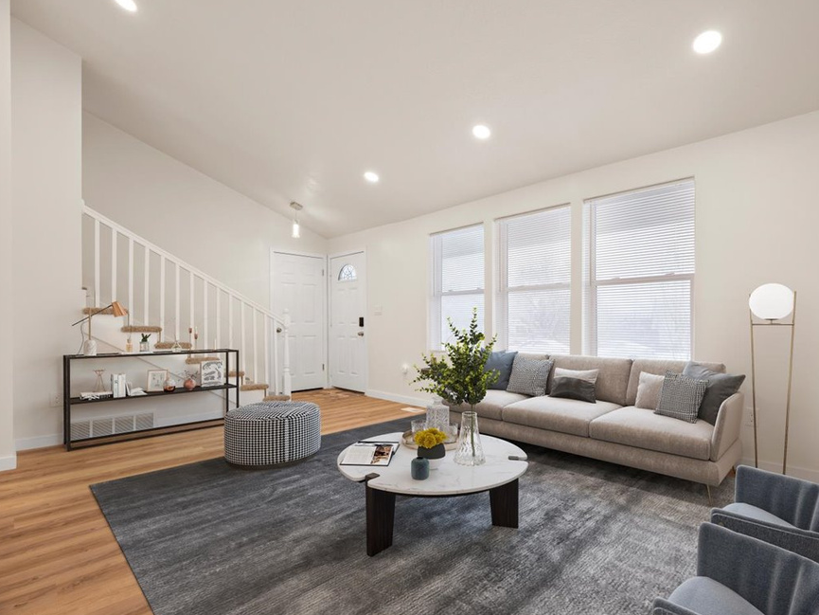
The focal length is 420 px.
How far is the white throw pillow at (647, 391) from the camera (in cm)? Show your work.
Opposite edges: (652, 373), (645, 409)
Real size ~ 29.8 cm
Size in pixels = sqrt((652 - 645)**2 + (409 - 373)**2) = 37 px
Depth = focal length * real size / size in pixels = 420 * 29.8 / 37 = 338.3 cm
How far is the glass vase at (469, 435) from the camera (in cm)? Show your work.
Opposite edges: (476, 412), (467, 466)
Real size ~ 31.0 cm
Size in pixels = sqrt((476 - 467)**2 + (466 - 412)**2) = 55 px
Depth = focal length * real size / size in pixels = 420 * 31.0 / 55 = 236.7 cm
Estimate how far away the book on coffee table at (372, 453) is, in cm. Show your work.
Opposite edges: (342, 453), (394, 454)
Real size ~ 30.9 cm
Size in pixels = sqrt((394 - 342)**2 + (454 - 453)**2) = 52 px
Depth = focal length * real size / size in pixels = 420 * 30.9 / 52 = 249.6 cm
